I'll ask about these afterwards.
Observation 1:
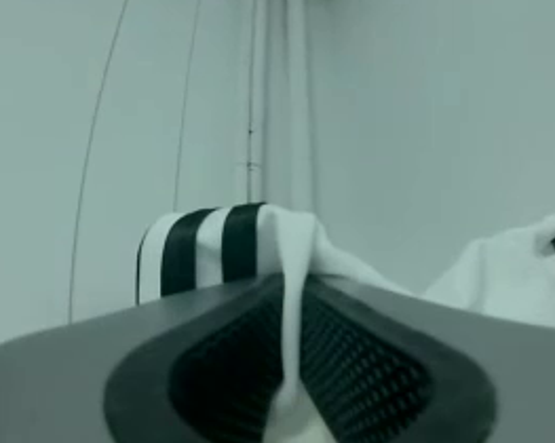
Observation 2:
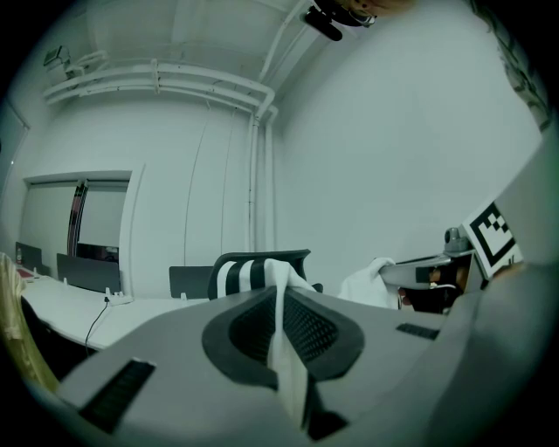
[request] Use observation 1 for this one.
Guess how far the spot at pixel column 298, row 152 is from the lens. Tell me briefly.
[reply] Close to 46.0 inches.
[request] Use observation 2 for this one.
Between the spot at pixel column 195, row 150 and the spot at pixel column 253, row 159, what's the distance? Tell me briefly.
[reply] Roughly 22.6 inches.
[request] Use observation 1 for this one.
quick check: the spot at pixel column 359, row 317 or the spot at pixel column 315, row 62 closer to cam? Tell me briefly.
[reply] The spot at pixel column 359, row 317 is nearer the lens.
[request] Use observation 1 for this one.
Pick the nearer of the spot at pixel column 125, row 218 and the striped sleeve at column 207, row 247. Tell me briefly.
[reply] The striped sleeve at column 207, row 247, by the look of it.
